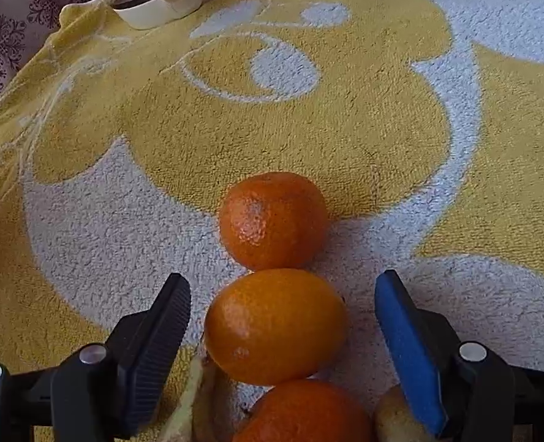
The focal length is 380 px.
**Question:** Give me the depth of the yellow towel seen at (500, 158).
**Answer:** approximately 14.2 cm

**Question:** Please tell me the depth of the small pale fruit seen at (402, 431) as seen from the camera.
**Answer:** approximately 8.3 cm

**Question:** Which is closer to the camera if you compare point (529, 90) and point (75, 379)?
**Answer:** point (75, 379)

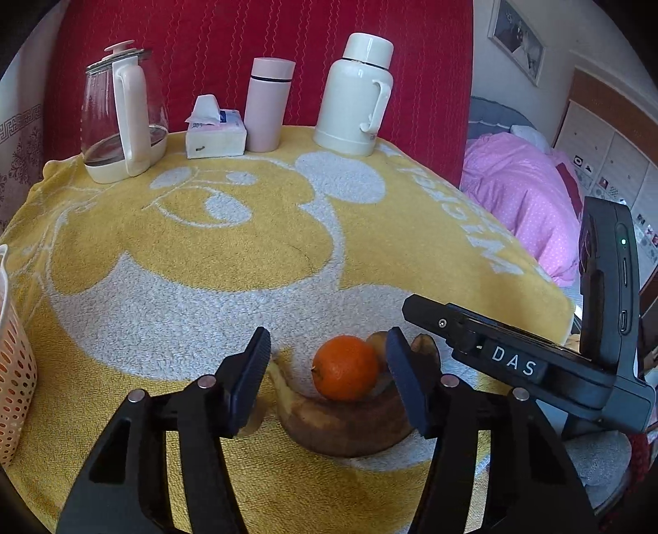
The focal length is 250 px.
**Question:** Give me the depth of the towel seen at (255, 255).
**Answer:** approximately 21.0 cm

**Question:** Please tell me the depth of the orange seen at (344, 367) as seen from the camera.
**Answer:** approximately 12.3 cm

**Question:** Which is closer to the camera if you compare point (261, 277) and the browned bananas seen at (350, 427)?
**Answer:** the browned bananas seen at (350, 427)

